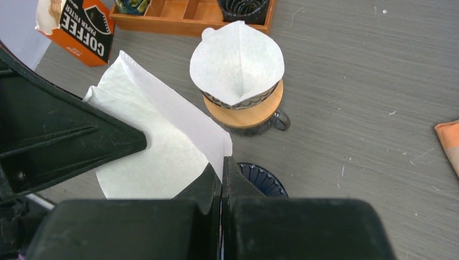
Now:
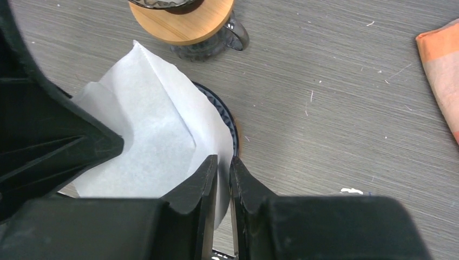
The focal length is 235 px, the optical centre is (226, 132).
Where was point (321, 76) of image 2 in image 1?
[351, 154]
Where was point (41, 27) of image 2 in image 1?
hidden
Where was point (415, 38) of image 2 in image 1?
[434, 127]
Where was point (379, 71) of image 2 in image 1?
[404, 153]
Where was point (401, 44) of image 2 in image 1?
[422, 131]
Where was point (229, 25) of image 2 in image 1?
[275, 114]
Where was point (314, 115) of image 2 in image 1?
[345, 188]
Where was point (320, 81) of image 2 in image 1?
[350, 158]
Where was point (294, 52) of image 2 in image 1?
[326, 132]
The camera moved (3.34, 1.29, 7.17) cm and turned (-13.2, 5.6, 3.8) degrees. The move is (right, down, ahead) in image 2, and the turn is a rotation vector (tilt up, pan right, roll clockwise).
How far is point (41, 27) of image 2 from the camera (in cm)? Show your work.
Same point in image 1: hidden, so can't triangulate
Depth ≈ 37.8 cm
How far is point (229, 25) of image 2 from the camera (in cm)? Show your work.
Same point in image 1: (275, 114)
Lens distortion: small
With the camera's turn undone = (275, 114) rotated by (13.2, -5.6, -3.8) degrees = (250, 56)
Shift in y = 56 - 25 = 31 px
Pixels from centre = 56 - 132 = -76 px
Depth = (focal length · move down - pixels from centre · move ahead) / shift = (235 · 1.29 - (-76) · 7.17) / 31 = (303.15 - (-544.92)) / 31 = 848.07 / 31 = 27.4 cm
